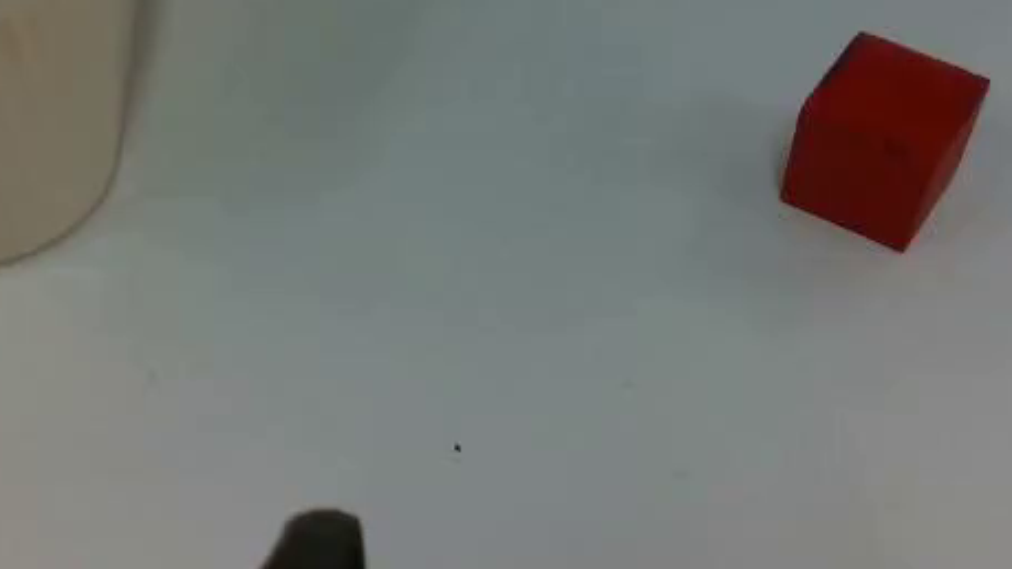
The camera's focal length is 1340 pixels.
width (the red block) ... 5.8 centimeters
